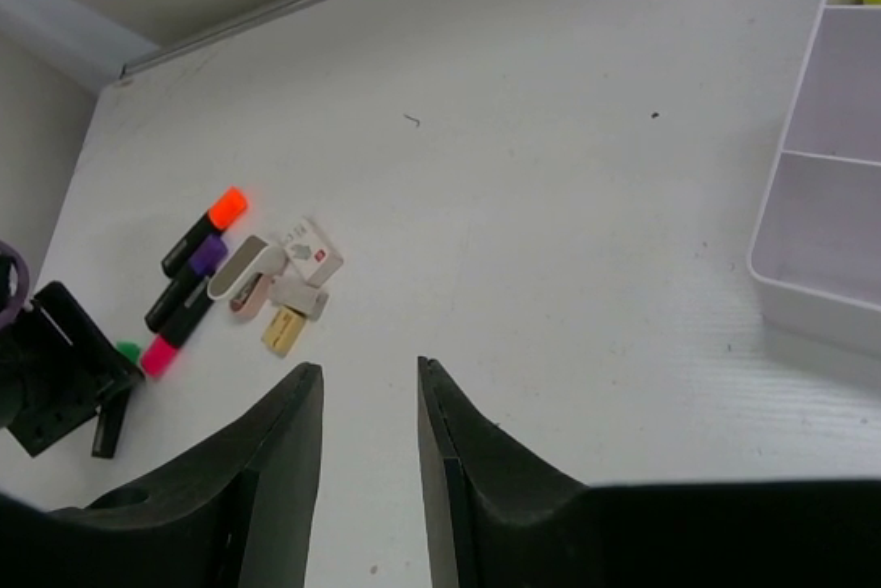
Determine the axial distance between the fingertips and the white compartmented container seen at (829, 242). Approximately 4.7 inches
sideways offset the white compartmented container vs gripper Right by 8.1 inches
